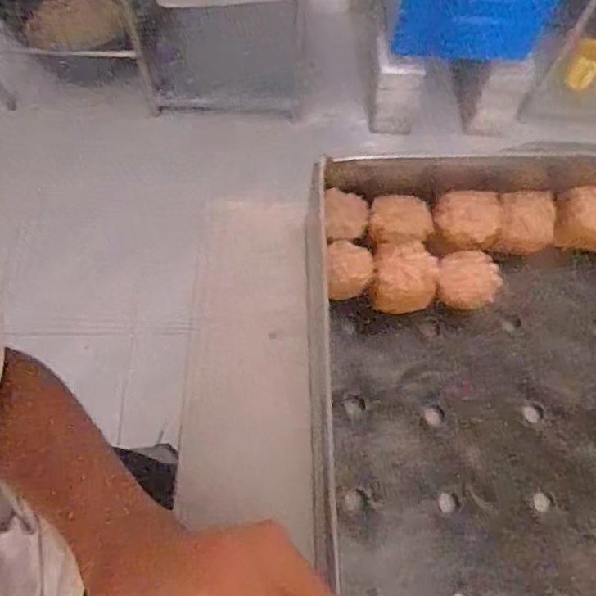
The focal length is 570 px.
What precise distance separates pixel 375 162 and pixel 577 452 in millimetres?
260

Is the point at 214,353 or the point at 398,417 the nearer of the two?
the point at 398,417

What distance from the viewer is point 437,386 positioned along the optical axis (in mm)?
435

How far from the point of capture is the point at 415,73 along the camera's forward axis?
1.306 meters

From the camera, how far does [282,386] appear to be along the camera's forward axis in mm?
456

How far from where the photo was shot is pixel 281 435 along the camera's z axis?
0.446 meters

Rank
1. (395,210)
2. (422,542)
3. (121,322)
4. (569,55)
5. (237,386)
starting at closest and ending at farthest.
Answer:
1. (422,542)
2. (395,210)
3. (237,386)
4. (121,322)
5. (569,55)

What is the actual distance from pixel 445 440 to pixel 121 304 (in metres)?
0.359

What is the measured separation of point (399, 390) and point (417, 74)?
1.071 metres

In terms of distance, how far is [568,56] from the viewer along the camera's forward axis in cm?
141.7

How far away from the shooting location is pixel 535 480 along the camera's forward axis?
16.40 inches

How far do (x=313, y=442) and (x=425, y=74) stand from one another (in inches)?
43.69

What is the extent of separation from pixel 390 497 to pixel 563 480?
0.424 feet

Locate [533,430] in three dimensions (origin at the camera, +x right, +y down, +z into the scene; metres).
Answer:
(0.177, 0.099, 0.429)

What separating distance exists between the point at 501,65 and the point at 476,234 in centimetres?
99.0

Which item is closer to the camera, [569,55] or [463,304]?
[463,304]

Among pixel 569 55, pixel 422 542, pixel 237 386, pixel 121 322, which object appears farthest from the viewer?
pixel 569 55

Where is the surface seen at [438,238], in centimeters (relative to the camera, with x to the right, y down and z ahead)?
(10.8, -4.6, 43.9)

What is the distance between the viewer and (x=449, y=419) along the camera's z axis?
16.85 inches

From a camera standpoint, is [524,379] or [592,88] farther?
[592,88]

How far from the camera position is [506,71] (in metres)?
1.261

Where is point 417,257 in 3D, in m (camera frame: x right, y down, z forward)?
(0.086, -0.029, 0.410)

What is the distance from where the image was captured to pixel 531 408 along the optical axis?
0.435 m
